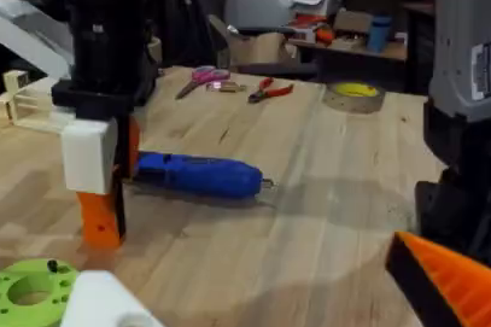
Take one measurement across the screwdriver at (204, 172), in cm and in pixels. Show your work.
Physical size ~ 4.5 cm
Endpoints: (202, 194), (206, 157)
Apparent size = sqrt((206 - 202)**2 + (194 - 157)**2) = 37 px
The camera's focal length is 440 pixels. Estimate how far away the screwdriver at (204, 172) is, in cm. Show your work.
Depth = focal length * physical size / apparent size = 440 * 4.5 / 37 = 53.5 cm
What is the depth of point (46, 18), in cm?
36.0
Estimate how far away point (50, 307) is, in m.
0.356
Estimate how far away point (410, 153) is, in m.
0.649
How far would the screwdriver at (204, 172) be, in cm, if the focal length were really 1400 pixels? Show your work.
Depth = focal length * physical size / apparent size = 1400 * 4.5 / 37 = 170.3 cm
